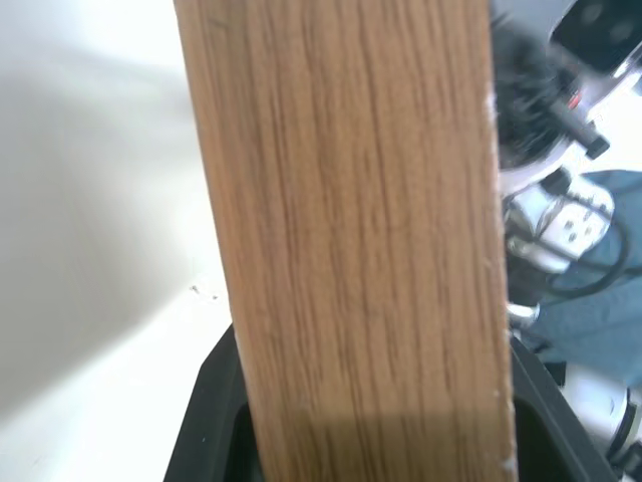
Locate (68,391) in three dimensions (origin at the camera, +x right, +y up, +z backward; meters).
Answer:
(-0.089, -0.052, -0.138)

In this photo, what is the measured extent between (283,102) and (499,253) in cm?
3.6

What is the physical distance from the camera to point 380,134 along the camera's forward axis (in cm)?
5.3

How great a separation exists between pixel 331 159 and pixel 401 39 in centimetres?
1.8

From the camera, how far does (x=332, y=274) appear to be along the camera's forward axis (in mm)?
55

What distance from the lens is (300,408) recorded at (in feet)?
0.188

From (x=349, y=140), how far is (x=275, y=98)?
11 mm

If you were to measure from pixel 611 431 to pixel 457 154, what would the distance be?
1.205ft

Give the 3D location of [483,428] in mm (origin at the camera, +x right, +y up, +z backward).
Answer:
(23, -27, -56)

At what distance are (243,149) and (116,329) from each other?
0.136m

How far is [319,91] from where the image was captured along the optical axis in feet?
0.172

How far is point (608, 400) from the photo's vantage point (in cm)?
31.8

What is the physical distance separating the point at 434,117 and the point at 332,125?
14 millimetres

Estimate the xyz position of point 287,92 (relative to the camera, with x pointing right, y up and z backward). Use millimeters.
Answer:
(-4, 20, -53)

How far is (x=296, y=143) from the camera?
0.053 m

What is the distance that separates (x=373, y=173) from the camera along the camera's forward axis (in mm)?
53

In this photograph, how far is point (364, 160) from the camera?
0.174ft

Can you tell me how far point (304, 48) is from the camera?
0.052 m
